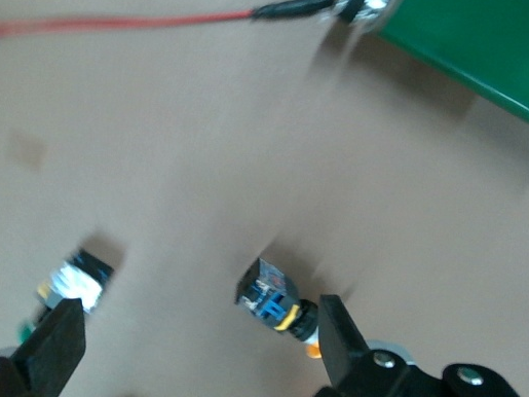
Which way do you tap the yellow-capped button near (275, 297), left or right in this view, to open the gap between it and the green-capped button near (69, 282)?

right

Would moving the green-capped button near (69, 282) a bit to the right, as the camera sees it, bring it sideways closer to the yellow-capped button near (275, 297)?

yes

